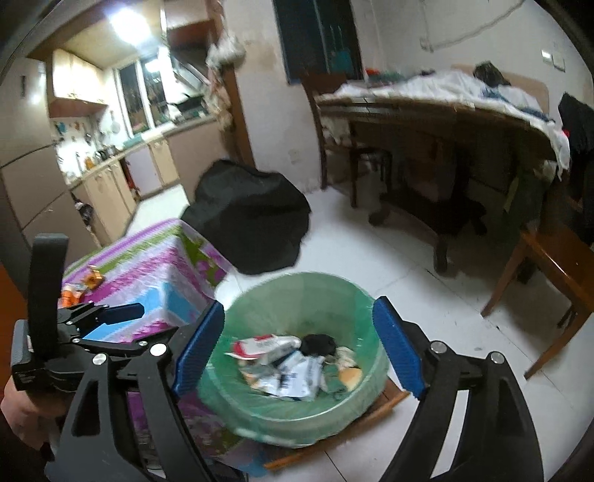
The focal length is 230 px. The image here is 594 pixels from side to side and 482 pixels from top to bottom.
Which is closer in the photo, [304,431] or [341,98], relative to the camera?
[304,431]

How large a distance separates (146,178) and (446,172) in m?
3.362

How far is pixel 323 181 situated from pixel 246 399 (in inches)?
66.71

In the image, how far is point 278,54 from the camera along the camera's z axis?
1153 mm

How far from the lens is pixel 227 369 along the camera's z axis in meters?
0.274

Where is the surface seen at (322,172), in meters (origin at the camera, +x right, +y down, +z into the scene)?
(0.176, -0.560, 1.708)

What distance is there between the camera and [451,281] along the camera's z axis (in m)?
0.842

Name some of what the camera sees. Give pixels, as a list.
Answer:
- upright black strap-like handle (46,293)

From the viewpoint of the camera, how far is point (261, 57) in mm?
1122

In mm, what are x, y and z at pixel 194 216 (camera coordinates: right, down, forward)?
(-621, -167, 1234)

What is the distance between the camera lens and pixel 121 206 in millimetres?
1908

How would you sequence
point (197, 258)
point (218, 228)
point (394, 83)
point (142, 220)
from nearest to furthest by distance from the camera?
point (197, 258), point (218, 228), point (394, 83), point (142, 220)

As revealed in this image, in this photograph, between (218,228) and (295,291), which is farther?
(218,228)

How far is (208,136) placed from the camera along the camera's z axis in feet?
4.913

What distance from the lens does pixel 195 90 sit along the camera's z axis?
6.463 feet

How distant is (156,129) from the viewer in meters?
2.662

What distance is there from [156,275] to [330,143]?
5.019ft

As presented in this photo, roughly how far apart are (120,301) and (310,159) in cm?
161.0
